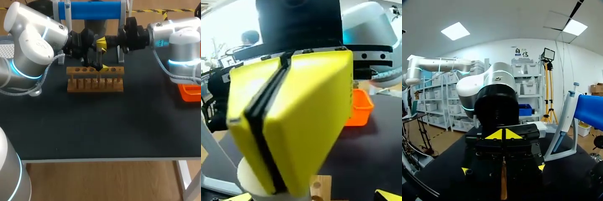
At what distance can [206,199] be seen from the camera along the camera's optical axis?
0.239 m

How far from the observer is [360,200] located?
0.211 meters

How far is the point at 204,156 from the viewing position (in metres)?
1.537

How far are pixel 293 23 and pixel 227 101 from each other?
1.183 metres

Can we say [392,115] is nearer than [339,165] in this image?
No

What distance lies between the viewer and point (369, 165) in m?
0.284

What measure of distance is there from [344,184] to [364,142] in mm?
140

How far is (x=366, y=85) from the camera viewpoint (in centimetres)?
304.5

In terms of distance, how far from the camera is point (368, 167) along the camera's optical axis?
278 mm

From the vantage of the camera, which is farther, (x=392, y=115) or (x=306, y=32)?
(x=392, y=115)

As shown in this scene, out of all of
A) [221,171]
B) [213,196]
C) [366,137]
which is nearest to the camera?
[213,196]

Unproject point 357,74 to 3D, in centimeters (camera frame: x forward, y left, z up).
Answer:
(11.5, -4.3, 2.2)

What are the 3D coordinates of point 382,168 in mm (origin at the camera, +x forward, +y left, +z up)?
(269, -172, -138)

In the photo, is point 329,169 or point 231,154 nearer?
point 329,169

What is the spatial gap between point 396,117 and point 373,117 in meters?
0.086

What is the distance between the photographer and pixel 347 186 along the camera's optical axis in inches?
9.66

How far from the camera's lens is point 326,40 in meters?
0.116

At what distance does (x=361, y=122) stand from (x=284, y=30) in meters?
0.368

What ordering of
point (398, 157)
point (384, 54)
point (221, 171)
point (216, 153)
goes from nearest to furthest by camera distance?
point (384, 54) → point (216, 153) → point (398, 157) → point (221, 171)

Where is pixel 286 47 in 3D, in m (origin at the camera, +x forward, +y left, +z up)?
(0.120, 0.013, 0.044)

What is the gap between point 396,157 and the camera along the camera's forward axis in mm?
289

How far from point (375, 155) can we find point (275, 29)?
32.8cm

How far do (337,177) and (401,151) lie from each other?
18.5cm
